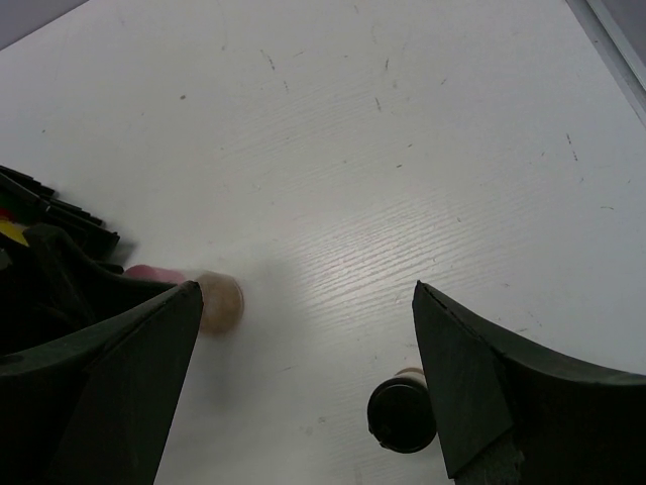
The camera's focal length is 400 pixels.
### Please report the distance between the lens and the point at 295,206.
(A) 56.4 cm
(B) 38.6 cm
B

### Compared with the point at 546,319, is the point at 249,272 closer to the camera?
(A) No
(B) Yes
A

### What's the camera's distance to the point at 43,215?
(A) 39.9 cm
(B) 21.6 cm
A

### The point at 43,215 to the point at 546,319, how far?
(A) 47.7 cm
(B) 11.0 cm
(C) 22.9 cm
A

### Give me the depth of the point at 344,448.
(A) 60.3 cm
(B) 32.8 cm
B

